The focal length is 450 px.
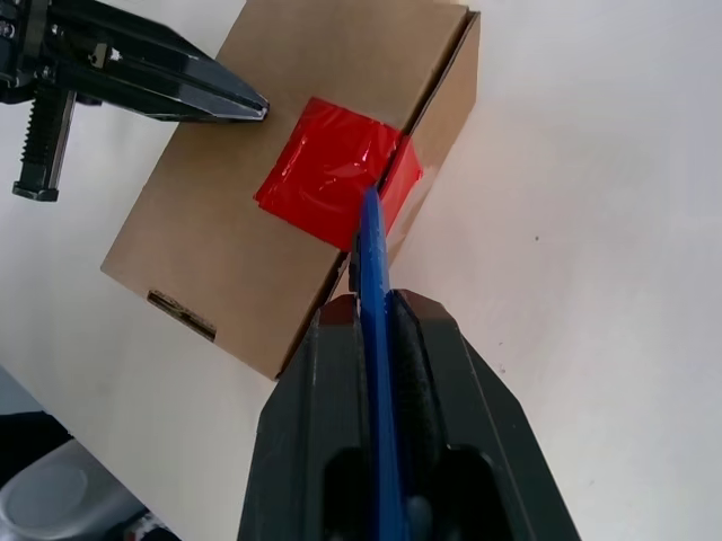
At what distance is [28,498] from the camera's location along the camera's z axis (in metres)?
0.337

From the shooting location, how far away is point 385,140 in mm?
138

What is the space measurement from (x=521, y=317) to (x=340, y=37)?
13.2 cm

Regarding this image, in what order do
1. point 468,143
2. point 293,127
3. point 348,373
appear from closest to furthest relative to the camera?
1. point 348,373
2. point 293,127
3. point 468,143

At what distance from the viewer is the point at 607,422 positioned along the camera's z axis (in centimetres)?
17.4

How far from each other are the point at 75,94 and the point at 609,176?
0.213 m

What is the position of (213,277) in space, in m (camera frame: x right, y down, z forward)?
(-0.047, 0.003, 0.151)

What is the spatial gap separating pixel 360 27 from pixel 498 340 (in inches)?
5.31

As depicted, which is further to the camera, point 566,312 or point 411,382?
point 566,312

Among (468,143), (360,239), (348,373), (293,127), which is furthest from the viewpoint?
(468,143)

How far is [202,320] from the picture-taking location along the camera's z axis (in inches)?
5.88

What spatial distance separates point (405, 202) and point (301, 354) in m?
0.112

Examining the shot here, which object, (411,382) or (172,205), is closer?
(411,382)

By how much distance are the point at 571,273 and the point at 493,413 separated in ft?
0.481

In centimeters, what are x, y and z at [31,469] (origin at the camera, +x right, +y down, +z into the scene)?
(-25.3, 15.8, 34.7)

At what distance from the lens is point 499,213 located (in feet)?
0.660

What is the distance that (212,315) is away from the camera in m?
0.148

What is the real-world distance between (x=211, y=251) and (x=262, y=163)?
3.5 cm

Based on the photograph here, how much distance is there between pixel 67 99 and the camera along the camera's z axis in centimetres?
15.7

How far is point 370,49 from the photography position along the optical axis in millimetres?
148

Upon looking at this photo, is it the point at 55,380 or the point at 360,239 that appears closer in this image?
the point at 360,239

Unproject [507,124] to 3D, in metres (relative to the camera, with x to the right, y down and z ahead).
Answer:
(0.072, -0.068, 0.207)

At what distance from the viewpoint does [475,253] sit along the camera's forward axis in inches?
7.92
